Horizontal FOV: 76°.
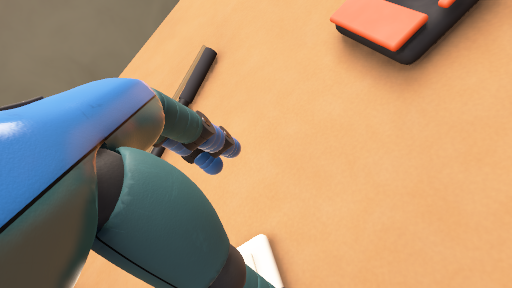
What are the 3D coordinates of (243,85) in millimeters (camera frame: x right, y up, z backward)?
(-22, 105, -588)

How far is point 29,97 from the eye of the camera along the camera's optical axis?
8.221ft

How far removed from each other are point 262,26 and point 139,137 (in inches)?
22.98

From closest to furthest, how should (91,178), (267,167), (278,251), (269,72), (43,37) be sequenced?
(91,178) → (278,251) → (267,167) → (269,72) → (43,37)

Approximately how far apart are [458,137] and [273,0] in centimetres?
46.3

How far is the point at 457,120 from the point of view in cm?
34.6

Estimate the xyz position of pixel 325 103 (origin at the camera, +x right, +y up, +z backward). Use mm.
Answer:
(97, 57, -460)

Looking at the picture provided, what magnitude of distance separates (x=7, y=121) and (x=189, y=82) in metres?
0.606

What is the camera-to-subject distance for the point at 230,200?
18.83 inches

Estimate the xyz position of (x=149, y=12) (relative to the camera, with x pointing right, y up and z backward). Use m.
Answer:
(-0.879, 1.086, -2.708)

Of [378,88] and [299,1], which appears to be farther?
[299,1]

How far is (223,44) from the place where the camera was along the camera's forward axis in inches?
27.33

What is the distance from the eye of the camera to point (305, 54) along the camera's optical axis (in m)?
0.531

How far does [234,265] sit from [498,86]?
0.362 meters

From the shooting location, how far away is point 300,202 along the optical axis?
0.409 metres

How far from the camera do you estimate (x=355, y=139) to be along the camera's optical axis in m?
0.406

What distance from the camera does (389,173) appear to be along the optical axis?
0.361 meters

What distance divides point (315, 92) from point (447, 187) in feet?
0.728

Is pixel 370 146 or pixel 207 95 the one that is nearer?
pixel 370 146

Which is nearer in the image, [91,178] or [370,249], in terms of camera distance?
[91,178]

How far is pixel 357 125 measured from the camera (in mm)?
413

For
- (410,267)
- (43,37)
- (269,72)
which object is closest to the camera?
(410,267)

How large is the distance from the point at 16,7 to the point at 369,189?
274.7 cm
